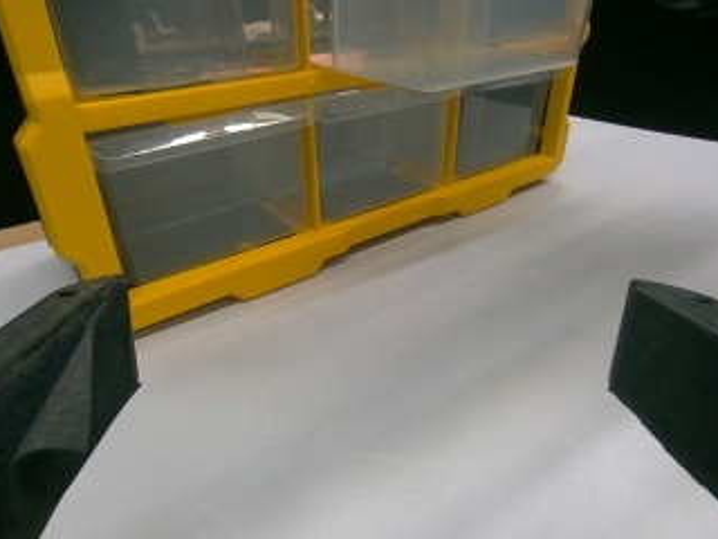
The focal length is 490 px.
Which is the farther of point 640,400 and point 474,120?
point 474,120

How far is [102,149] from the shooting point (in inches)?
8.15

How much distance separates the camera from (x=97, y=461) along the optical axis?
0.611 ft

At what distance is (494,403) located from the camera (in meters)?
0.217

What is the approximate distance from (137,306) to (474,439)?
0.173m

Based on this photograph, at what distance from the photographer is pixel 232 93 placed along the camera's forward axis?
0.236 metres

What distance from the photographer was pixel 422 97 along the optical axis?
0.314 m

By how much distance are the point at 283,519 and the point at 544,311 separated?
18.2cm

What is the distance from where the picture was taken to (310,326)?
0.265m

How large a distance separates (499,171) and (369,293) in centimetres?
18.1

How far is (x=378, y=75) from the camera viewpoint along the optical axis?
0.802 ft

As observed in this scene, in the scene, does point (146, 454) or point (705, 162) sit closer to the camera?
point (146, 454)

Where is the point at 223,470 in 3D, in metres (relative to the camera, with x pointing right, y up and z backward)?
(-0.053, -0.078, -0.185)

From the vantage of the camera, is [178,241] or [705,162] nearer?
[178,241]

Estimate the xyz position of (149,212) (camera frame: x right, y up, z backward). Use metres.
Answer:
(-0.106, 0.029, -0.238)

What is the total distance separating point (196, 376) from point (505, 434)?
0.142 metres

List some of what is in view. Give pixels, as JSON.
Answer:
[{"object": "pulled drawer", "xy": [454, 43]}]

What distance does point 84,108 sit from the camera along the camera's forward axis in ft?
0.646
